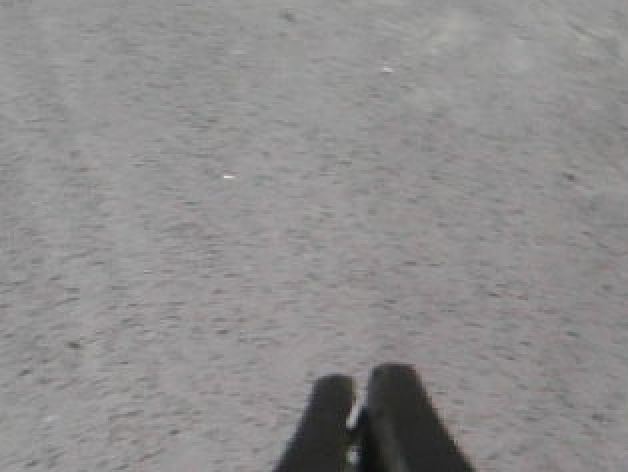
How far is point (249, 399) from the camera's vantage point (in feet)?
1.158

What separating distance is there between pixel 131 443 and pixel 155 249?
97 mm

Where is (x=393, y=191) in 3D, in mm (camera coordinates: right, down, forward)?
(35, -20, 439)

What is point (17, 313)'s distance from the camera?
388 millimetres

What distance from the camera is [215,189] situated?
44.3 centimetres

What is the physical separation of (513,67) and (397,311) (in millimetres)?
193

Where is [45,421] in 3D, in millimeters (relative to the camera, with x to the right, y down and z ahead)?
(-92, 63, 349)

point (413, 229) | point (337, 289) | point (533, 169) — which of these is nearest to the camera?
point (337, 289)

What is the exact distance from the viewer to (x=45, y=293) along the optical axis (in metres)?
0.396

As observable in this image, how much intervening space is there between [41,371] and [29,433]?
2.7 centimetres

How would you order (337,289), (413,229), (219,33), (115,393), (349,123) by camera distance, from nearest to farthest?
(115,393) < (337,289) < (413,229) < (349,123) < (219,33)

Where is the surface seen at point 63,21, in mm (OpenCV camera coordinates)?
(-141, -121, 558)

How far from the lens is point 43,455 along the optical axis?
33.9cm

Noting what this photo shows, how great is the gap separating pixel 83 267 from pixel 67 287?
0.48 inches

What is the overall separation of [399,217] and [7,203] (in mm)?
171

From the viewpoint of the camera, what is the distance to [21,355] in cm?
37.2

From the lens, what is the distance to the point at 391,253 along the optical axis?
409mm

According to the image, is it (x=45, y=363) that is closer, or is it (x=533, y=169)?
(x=45, y=363)

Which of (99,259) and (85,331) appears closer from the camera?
(85,331)

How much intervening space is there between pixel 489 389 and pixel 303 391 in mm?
66

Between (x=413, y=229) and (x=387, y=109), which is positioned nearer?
(x=413, y=229)

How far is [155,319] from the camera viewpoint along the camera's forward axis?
383 millimetres

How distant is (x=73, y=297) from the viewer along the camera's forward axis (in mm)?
394
